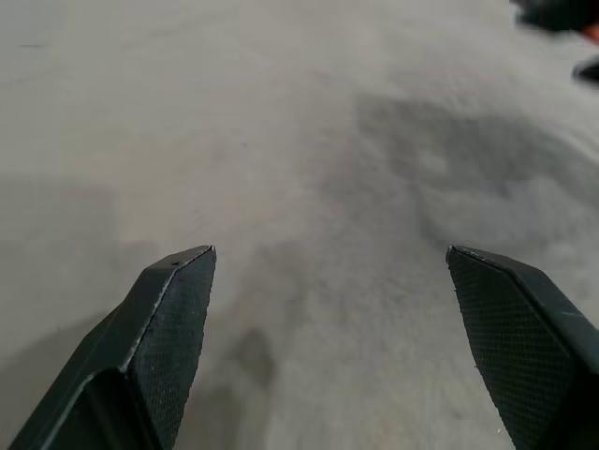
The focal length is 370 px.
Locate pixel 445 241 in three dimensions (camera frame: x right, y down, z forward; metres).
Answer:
(0.078, 0.008, 0.197)

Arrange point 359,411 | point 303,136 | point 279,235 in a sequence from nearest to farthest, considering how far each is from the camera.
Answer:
point 359,411 → point 279,235 → point 303,136

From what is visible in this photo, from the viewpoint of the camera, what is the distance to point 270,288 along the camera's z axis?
0.16 m

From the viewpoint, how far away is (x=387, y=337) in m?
0.15

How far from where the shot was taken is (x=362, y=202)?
200mm

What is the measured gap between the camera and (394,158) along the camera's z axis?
23.3 centimetres

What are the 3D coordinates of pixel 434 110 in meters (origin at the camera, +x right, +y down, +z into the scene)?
(0.104, -0.089, 0.280)

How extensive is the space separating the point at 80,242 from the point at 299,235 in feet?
0.30

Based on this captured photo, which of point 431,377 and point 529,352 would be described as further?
point 431,377

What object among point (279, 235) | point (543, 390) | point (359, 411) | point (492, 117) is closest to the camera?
point (543, 390)

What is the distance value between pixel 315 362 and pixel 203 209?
0.287 feet

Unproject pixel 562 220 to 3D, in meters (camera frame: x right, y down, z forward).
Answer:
(0.168, -0.004, 0.232)

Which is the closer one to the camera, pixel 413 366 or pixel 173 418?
pixel 173 418

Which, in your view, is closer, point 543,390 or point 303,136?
point 543,390

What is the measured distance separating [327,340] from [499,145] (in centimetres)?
21.1

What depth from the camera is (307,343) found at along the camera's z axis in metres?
0.14

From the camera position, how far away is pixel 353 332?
0.491ft

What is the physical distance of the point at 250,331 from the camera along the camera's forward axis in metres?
0.14

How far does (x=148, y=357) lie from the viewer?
6.3 centimetres

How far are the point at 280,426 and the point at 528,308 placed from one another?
3.65 inches

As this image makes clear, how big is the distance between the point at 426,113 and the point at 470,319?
22.1 centimetres

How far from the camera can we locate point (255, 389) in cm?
13.1

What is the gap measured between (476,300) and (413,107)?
0.23 m
